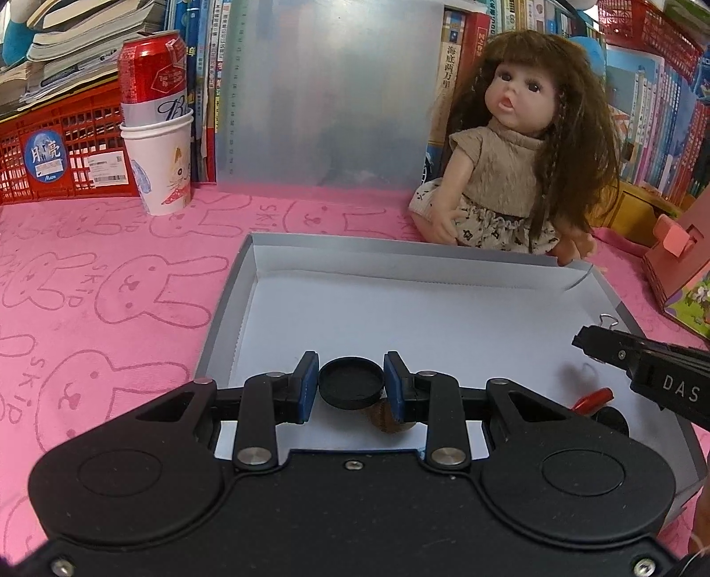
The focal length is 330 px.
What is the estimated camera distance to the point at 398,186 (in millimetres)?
361

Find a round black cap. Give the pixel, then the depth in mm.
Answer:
[352,383], 156 mm

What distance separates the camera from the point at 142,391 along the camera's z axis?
5.92 inches

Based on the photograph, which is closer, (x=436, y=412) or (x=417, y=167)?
(x=436, y=412)

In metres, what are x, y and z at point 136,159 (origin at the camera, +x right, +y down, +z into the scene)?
(-0.206, -0.114, 0.249)

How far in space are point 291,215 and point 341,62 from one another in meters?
0.173

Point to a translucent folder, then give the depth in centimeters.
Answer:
(324, 98), 31.5 centimeters

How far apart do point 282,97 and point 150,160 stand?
15.3 cm

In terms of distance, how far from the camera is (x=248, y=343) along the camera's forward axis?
0.187 meters

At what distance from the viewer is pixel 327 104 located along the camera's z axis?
0.319 m

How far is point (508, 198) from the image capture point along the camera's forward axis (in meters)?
0.284

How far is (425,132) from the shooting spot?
333 millimetres

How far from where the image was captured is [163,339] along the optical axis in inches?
7.15

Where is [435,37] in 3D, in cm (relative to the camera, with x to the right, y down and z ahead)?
(8.6, -25.5, 27.4)

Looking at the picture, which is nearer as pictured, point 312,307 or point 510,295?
point 312,307

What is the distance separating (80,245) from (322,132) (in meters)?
0.281

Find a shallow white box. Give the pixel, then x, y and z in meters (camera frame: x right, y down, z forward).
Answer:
[231, 306], at (-0.070, 0.016, 0.181)

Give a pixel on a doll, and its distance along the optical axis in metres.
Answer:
(510, 151), 0.263 metres

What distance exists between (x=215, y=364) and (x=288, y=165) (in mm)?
255

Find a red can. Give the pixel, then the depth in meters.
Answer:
(151, 80), 0.204 meters

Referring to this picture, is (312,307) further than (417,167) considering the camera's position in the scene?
No

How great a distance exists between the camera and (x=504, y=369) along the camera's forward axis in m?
0.193

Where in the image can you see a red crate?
[58, 151]
